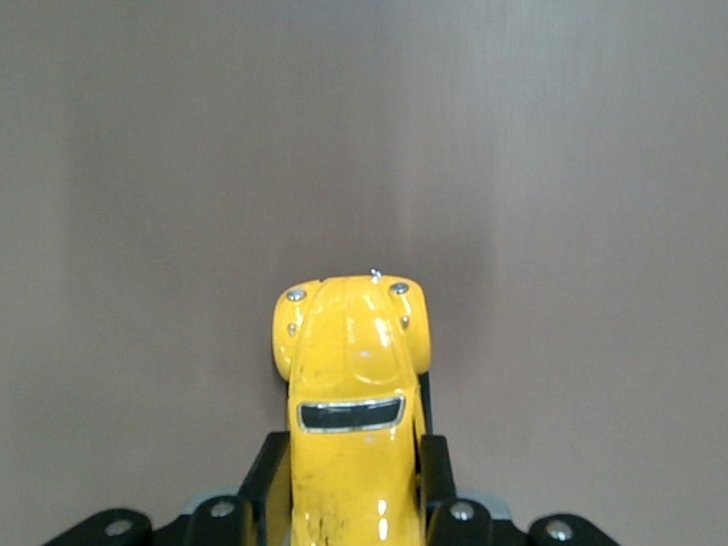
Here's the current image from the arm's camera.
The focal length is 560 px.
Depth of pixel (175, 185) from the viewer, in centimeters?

Around 18.3 cm

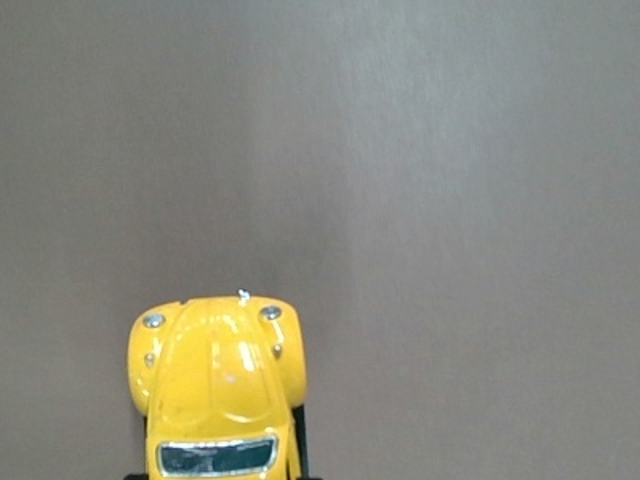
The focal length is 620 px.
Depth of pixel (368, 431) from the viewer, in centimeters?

Around 20.0 cm

